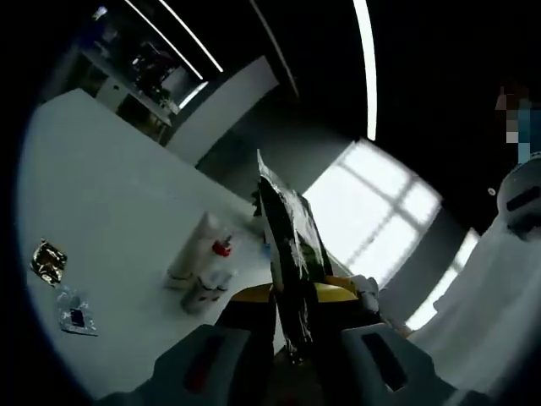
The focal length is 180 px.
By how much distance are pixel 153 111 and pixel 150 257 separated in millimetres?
2391

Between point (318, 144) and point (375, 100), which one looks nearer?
point (375, 100)

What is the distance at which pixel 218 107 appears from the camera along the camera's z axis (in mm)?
2282

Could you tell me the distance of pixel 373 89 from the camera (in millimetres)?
1507

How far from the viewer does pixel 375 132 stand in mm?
2177

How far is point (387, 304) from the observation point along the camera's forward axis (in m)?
1.76

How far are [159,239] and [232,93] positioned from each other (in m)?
2.71

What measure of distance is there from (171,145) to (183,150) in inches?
9.25

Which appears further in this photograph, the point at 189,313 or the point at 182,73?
the point at 182,73

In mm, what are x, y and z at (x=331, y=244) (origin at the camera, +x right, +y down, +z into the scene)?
(583, 483, 2288)

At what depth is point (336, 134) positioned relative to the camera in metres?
2.70

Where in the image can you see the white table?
(109,187)

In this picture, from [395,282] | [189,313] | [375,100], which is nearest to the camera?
[189,313]

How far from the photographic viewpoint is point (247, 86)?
2313 millimetres

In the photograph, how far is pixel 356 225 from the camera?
224.8 cm

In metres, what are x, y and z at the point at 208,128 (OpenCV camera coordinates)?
(-1.250, -1.262, 2.418)

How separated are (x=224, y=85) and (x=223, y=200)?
6.810 feet

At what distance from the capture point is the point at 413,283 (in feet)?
5.63
